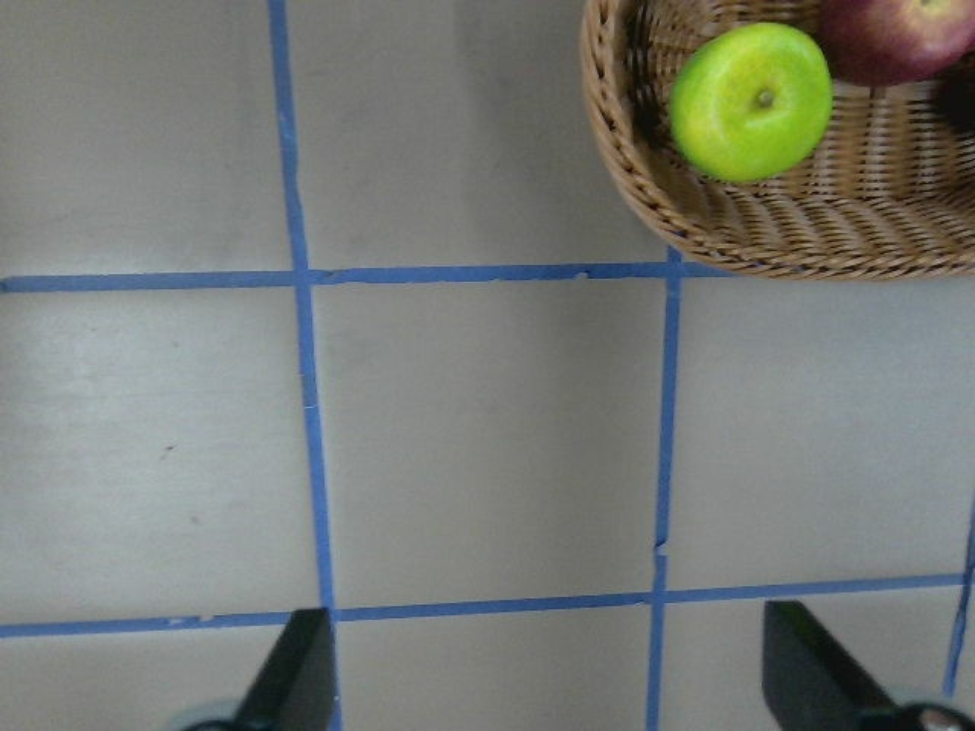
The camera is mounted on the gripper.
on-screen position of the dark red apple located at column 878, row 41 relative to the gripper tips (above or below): Above
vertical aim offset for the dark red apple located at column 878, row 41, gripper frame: 20.2 centimetres up
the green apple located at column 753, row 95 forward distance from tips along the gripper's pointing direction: 21.4 centimetres
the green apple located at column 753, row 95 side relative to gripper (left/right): Right
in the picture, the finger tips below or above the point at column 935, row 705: Above
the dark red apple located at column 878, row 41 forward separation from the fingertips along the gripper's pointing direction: 23.0 centimetres
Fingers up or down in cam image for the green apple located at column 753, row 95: Up
